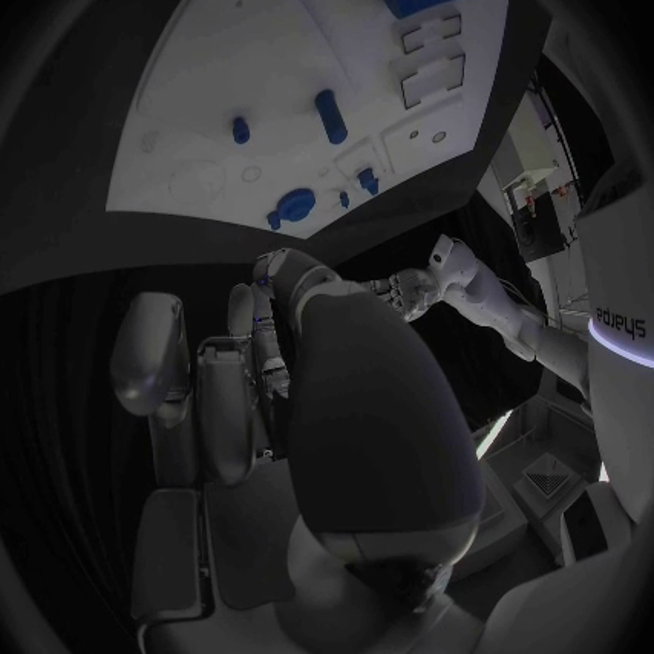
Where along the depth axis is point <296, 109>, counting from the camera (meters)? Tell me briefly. Point <296, 109> lies at roughly 0.136 m from the camera.
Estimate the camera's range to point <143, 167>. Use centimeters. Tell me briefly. Looking through the camera, point <143, 167> is about 11.6 cm away.
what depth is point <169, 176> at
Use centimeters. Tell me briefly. The depth of point <169, 176> is 14.3 cm.
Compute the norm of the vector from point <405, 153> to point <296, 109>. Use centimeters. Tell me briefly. Point <405, 153> and point <296, 109> sit about 19.3 cm from each other.
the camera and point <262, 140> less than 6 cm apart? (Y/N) N
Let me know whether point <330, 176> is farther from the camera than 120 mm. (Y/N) Y
